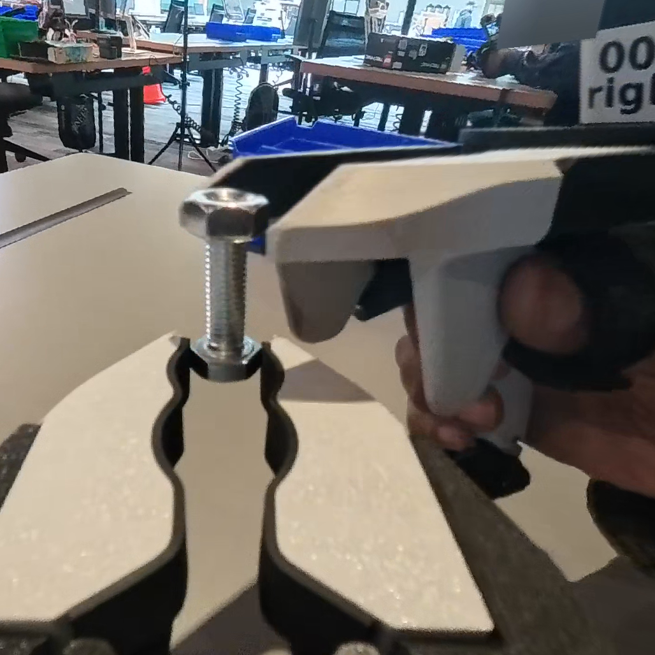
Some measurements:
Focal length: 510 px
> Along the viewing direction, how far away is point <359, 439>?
94 millimetres
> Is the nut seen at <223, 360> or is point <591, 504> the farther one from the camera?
Point <591, 504>
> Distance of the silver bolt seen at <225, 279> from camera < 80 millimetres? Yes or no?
No
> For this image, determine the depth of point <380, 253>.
103 millimetres
